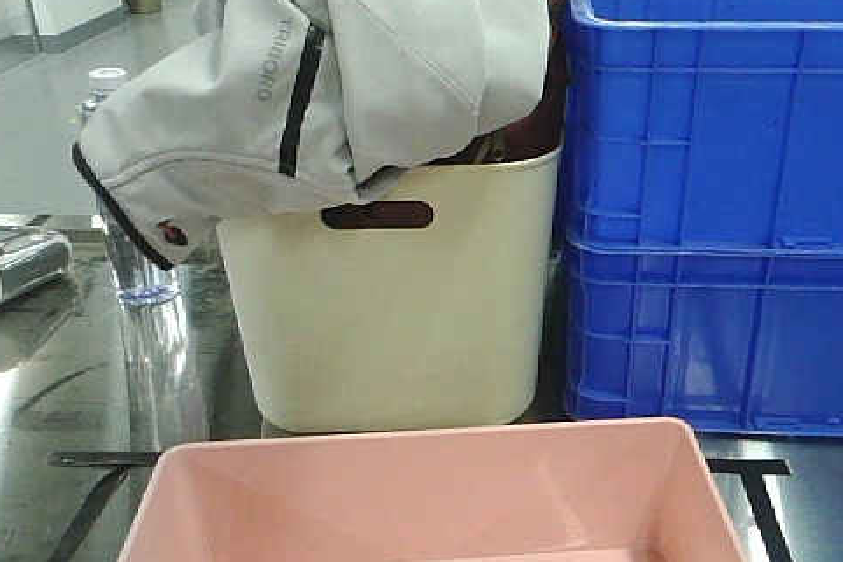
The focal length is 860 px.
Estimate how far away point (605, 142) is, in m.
0.589
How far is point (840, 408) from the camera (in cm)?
68.0
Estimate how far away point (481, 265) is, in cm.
61.3
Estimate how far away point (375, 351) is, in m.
0.642
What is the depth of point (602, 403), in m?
0.680
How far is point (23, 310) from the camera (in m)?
0.865
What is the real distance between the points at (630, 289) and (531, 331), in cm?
8.3
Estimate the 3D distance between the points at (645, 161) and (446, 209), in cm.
14.1
